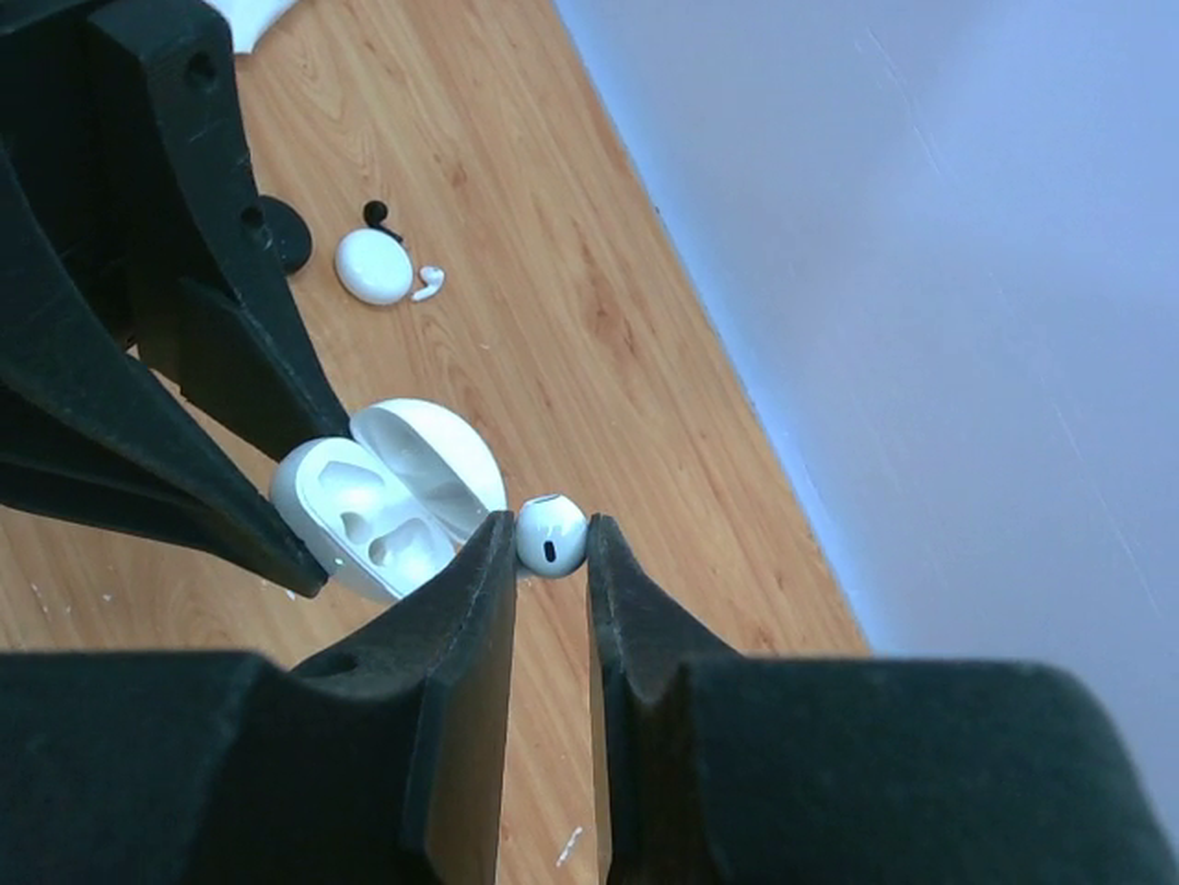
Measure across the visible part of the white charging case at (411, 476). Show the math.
True size ~ 4.7 cm
Edges: (311, 552), (475, 429)
Size in pixels = sqrt((475 - 311)**2 + (552 - 429)**2) = 205 px
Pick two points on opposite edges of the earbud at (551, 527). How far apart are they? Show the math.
True size ~ 1.6 cm
Edges: (551, 495), (551, 576)
Size in pixels = 576 - 495 = 81 px
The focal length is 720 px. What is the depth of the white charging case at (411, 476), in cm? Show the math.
Depth = focal length * true size / size in pixels = 720 * 4.7 / 205 = 16.5 cm
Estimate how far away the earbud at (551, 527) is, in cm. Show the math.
Depth = focal length * true size / size in pixels = 720 * 1.6 / 81 = 14.2 cm
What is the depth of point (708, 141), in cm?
70.2
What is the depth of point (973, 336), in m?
0.606
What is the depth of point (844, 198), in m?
0.638
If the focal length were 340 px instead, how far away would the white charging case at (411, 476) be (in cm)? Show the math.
Depth = focal length * true size / size in pixels = 340 * 4.7 / 205 = 7.8 cm
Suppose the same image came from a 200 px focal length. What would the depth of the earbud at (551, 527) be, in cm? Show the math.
Depth = focal length * true size / size in pixels = 200 * 1.6 / 81 = 4.0 cm
